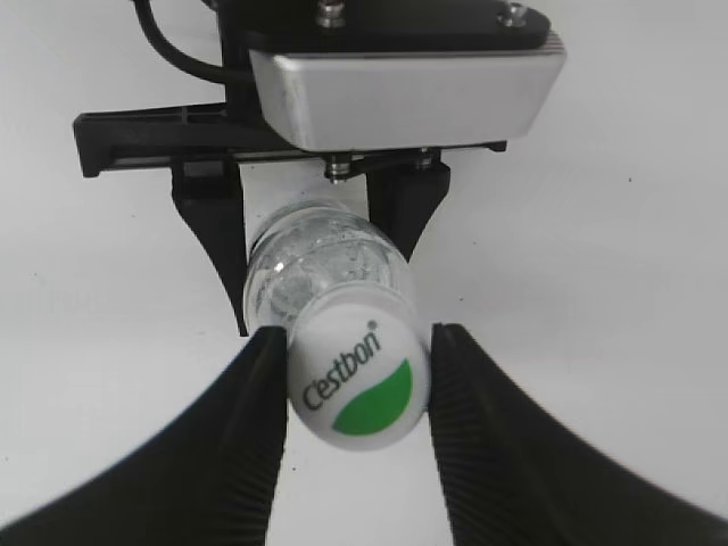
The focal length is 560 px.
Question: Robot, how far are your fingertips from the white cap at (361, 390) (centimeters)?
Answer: Approx. 0.7 cm.

